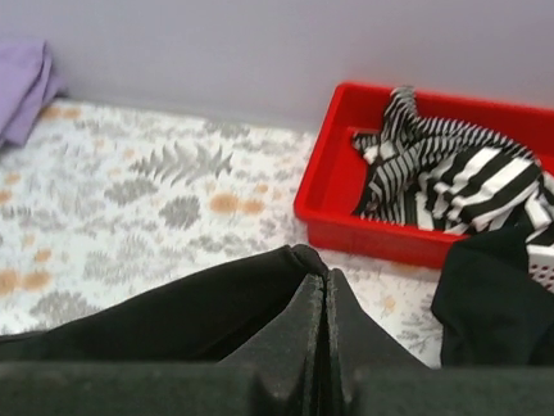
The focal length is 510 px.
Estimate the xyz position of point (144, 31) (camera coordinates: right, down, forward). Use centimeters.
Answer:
(-20.5, -27.5, 81.4)

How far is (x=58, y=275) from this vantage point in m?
0.645

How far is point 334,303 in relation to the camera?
0.112 meters

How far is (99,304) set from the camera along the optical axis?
610 mm

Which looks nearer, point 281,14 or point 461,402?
point 461,402

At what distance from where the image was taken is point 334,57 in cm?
75.4

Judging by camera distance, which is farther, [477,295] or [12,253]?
[12,253]

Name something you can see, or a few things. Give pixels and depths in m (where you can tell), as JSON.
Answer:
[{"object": "rectangular red plastic tray", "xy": [343, 212]}, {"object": "black-and-white striped cloth", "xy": [472, 177], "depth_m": 0.617}]

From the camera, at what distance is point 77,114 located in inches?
34.72

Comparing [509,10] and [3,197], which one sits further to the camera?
[3,197]

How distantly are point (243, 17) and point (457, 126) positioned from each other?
0.349 m

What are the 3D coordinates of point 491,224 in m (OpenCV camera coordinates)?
(0.264, 0.020, 0.595)

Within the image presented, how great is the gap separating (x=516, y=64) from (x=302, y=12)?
1.028 ft

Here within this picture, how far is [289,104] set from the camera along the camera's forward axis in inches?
32.75

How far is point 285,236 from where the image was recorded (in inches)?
26.31

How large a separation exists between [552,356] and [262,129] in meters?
0.548

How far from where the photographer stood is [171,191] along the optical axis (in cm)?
73.9

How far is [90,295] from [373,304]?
33.7 cm
